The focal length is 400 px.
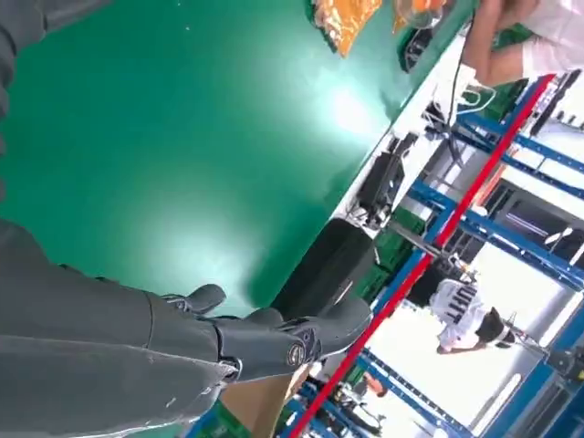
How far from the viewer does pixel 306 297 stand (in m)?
0.822

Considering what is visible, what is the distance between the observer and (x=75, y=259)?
33.8cm

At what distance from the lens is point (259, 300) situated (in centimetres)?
79.5

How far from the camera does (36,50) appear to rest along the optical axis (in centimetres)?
22.3

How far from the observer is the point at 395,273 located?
262.1 centimetres

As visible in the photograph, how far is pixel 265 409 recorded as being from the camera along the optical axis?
2.925 feet

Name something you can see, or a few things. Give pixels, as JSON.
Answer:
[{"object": "green table", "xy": [161, 136]}, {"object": "black case", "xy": [323, 265]}]

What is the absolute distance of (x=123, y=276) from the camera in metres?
0.408
